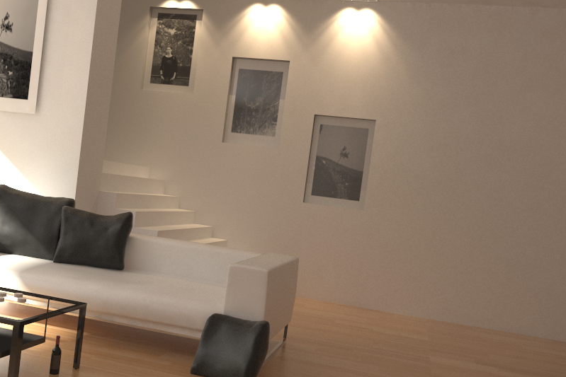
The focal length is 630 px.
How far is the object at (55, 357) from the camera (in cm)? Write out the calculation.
Endpoints: (58, 335), (53, 374)
Physical size: about 24.6 cm
Apparent size = sqrt((58 - 53)^2 + (374 - 335)^2) = 39 px
Distance = focal length * physical size / apparent size = 630 * 24.6 / 39 = 397.4 cm
